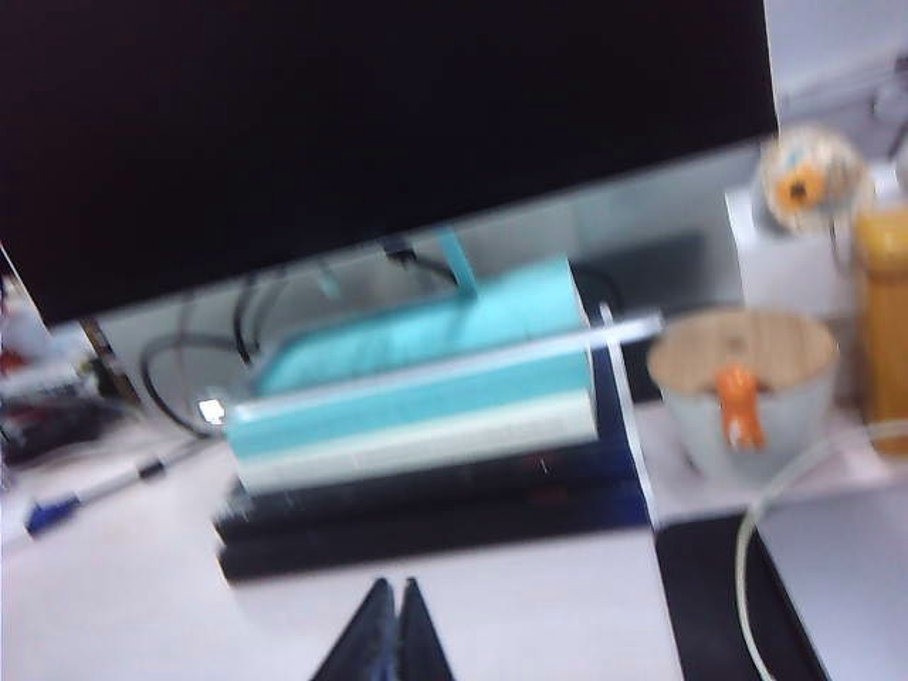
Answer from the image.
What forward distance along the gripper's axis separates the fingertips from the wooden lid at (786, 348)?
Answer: 260 millimeters
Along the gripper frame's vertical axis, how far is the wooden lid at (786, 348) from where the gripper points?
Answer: Down 120 millimeters
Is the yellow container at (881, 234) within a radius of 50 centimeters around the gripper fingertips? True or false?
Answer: True
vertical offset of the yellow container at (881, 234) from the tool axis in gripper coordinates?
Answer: Down 56 millimeters
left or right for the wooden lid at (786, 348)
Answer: Right
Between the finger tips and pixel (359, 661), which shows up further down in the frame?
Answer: Pixel (359, 661)
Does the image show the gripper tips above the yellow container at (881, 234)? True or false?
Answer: False
